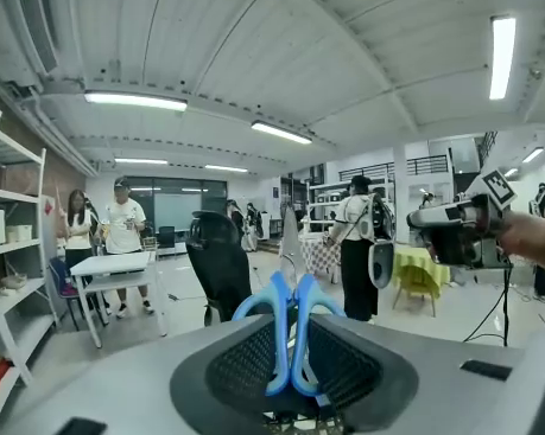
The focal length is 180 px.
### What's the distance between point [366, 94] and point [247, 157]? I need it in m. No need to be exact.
about 3.44 metres

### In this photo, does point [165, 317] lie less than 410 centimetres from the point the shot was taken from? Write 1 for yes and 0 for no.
1

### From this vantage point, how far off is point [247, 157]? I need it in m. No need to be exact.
about 4.87 metres

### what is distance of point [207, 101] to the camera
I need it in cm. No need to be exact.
about 229 centimetres

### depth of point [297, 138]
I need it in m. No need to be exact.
about 2.94 metres

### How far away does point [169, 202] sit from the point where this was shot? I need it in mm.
about 4923 millimetres

